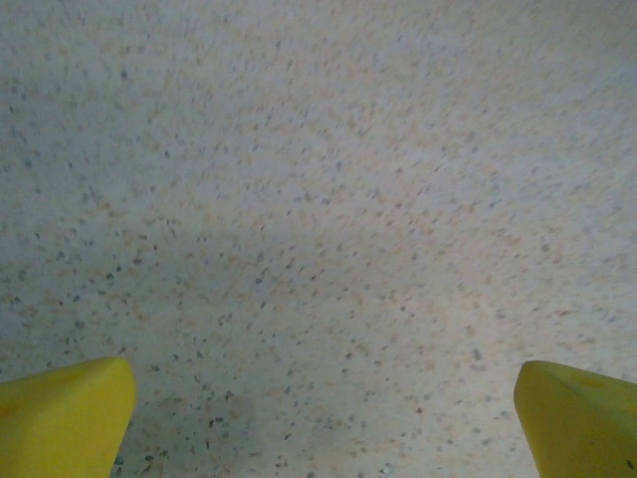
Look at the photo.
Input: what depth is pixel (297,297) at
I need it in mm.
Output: It's roughly 176 millimetres from the lens.
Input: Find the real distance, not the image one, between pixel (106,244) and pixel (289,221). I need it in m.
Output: ~0.082 metres
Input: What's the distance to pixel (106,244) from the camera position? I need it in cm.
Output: Maybe 16.7 centimetres.
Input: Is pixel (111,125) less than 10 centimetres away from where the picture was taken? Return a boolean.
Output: False
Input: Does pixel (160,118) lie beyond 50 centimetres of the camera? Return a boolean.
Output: False
